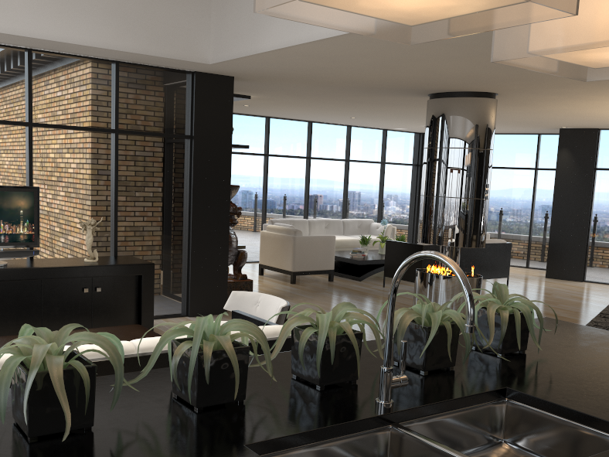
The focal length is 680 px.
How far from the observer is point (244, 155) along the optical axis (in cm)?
1270

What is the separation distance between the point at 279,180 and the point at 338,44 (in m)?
7.55

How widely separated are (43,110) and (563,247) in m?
9.39

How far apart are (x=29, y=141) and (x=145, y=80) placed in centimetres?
140

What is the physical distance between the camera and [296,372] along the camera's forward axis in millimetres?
1947

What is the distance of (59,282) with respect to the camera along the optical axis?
6268mm

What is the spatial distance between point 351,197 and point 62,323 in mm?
8732

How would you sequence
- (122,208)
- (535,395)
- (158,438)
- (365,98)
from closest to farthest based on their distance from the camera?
(158,438) < (535,395) < (122,208) < (365,98)

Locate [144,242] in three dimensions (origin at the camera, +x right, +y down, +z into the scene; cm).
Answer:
(-175, 16, 747)

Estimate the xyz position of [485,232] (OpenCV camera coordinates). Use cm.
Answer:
(221, 5, 836)

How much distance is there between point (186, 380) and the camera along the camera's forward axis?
5.49ft

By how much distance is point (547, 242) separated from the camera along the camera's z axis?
547 inches

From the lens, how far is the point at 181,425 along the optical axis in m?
1.54

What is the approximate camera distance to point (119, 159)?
7235mm

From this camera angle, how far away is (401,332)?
6.51ft

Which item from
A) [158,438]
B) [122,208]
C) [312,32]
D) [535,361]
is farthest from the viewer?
[122,208]

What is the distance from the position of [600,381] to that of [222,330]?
1.18m

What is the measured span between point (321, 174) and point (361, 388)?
1198cm

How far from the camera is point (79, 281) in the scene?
20.9 feet

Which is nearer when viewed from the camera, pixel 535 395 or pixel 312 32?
pixel 535 395

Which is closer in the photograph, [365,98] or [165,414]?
[165,414]

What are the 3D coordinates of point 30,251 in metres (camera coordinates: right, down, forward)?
(-2.54, 0.22, 6.31)

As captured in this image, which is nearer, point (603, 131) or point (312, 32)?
point (312, 32)
